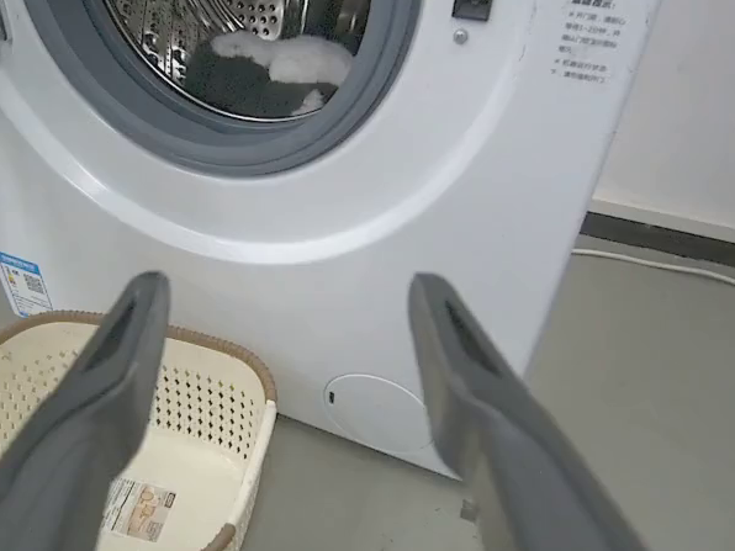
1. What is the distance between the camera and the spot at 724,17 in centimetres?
80.2
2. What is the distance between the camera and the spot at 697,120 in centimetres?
88.4
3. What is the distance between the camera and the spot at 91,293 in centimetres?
64.6
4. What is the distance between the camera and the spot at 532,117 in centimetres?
38.6
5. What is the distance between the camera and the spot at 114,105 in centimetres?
50.5
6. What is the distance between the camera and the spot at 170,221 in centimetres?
56.2
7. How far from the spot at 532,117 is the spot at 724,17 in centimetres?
58.2
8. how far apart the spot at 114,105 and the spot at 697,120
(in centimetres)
77.0
